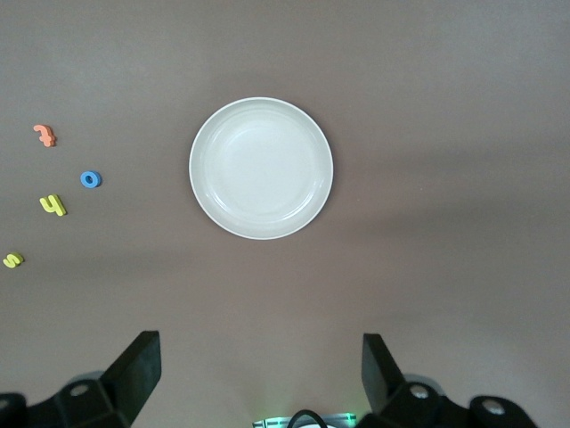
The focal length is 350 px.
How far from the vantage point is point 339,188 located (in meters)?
0.506

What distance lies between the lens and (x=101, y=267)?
0.552 m

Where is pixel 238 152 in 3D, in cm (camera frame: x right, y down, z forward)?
(-6.9, -8.8, 48.4)

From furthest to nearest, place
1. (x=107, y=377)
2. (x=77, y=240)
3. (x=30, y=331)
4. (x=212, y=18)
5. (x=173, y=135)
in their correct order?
(x=30, y=331), (x=77, y=240), (x=173, y=135), (x=212, y=18), (x=107, y=377)

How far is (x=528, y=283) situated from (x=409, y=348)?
0.221m

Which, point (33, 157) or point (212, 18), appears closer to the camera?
point (212, 18)

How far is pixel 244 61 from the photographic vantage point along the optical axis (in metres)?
0.452

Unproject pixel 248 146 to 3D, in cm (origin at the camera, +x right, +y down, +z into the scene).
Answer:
(-5.4, -9.6, 48.2)

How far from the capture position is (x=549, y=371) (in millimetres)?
610

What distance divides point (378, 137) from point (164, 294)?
0.416m

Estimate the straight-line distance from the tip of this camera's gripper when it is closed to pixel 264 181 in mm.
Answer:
352

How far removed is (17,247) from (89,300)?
137 mm

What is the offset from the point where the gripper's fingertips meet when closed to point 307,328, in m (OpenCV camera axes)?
(0.046, 0.133, 0.422)

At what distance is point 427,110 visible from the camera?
47.0cm

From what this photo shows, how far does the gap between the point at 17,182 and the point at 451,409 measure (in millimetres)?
615

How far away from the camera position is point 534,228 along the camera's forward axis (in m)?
0.523

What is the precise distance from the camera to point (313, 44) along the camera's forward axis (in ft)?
1.460

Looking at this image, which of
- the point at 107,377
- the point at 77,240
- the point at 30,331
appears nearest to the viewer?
the point at 107,377

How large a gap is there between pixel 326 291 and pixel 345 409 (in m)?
0.262

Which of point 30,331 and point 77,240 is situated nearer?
point 77,240

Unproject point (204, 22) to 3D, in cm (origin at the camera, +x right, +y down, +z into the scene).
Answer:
(-10.6, -24.6, 43.8)

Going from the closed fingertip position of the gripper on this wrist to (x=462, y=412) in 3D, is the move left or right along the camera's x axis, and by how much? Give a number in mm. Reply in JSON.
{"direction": "right", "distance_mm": 63}

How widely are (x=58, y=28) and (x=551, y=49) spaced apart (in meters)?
0.640

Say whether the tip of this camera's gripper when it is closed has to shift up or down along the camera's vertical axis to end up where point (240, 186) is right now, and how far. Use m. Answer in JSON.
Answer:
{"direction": "up", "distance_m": 0.101}

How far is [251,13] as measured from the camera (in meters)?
0.434

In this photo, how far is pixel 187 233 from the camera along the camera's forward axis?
1.743 ft

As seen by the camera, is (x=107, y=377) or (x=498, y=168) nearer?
(x=107, y=377)
